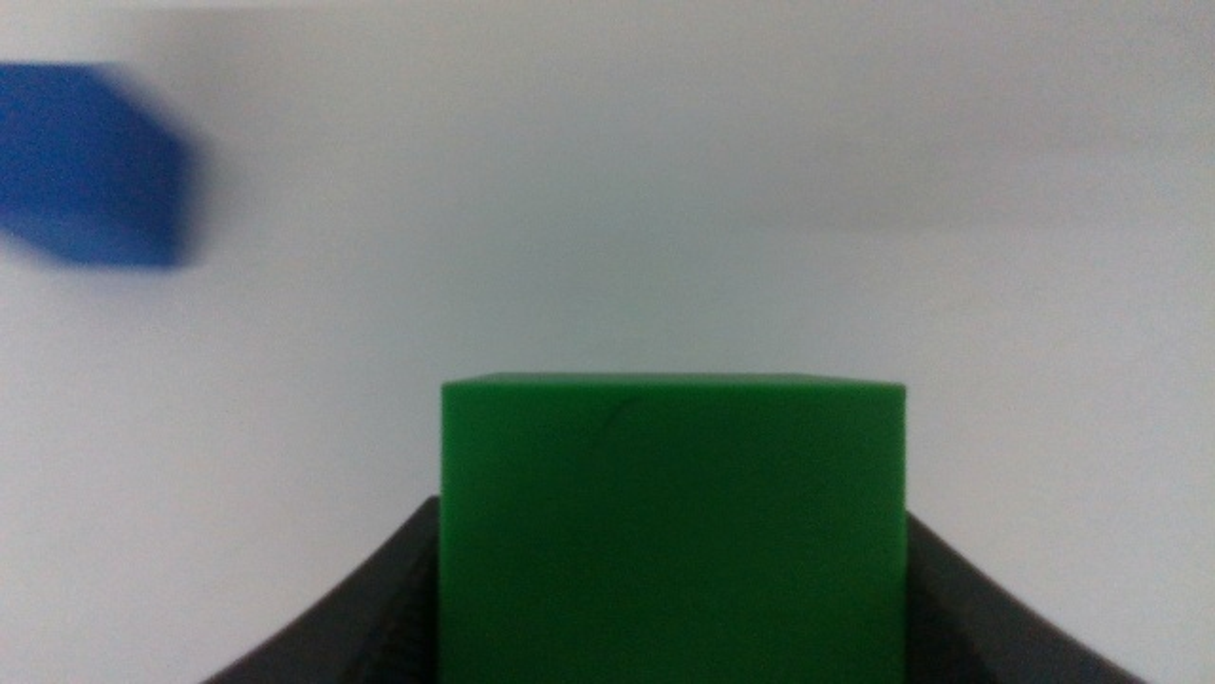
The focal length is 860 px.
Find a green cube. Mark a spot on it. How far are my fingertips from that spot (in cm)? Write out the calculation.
Where the fingertips would meet: at (655, 569), depth ≈ 11.9 cm
Green cube: at (672, 519), depth ≈ 9.9 cm
Ahead = object depth − fingertip depth = 9.9 − 11.9 = -2.0 cm
Right of the fingertips ≈ 0.1 cm
Down from the fingertips ≈ -1.1 cm
Distance = √(ahead² + right² + down²) = √((-2.0)² + 0.1² + (-1.1)²) = 2.3 cm
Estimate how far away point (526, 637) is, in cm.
9.8
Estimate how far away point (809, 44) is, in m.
0.297
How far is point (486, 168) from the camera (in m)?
0.291
